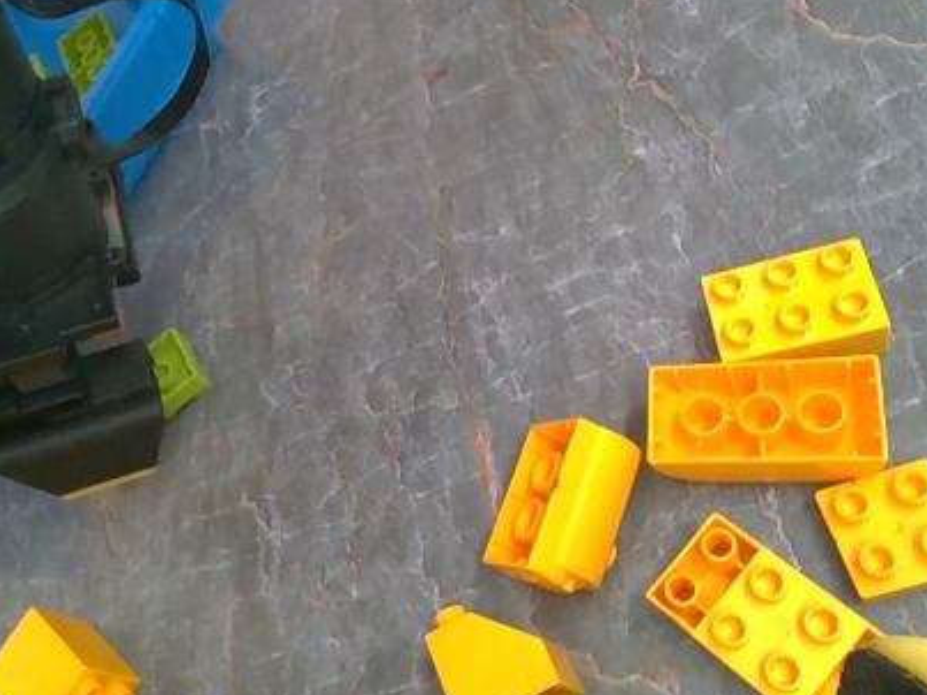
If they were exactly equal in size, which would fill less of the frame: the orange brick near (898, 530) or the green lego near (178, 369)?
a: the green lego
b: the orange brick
a: the green lego
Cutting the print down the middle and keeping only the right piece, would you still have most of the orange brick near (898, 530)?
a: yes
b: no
a: yes
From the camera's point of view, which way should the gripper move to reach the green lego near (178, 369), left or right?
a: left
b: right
a: left
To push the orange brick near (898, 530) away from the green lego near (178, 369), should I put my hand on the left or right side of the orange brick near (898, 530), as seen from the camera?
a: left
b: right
a: left
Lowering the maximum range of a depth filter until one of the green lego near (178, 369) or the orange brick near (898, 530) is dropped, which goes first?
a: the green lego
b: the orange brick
a: the green lego
